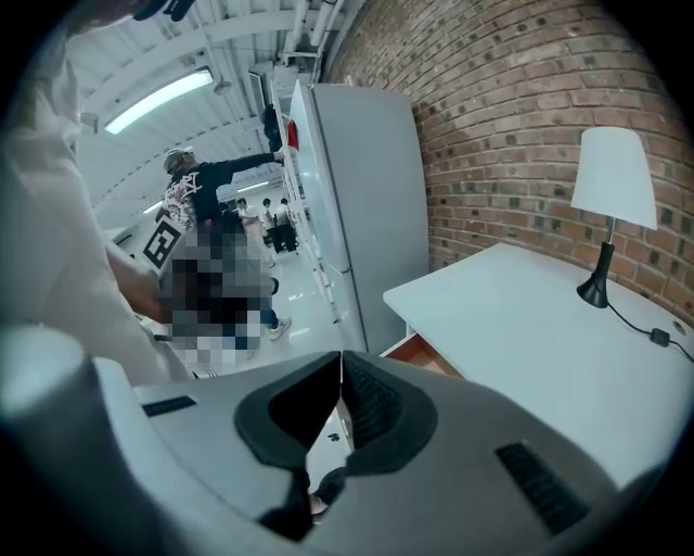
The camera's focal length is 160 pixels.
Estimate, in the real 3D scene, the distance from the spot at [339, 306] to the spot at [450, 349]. 35.0 inches
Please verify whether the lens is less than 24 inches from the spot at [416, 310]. yes
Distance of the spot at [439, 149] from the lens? 24.5 inches
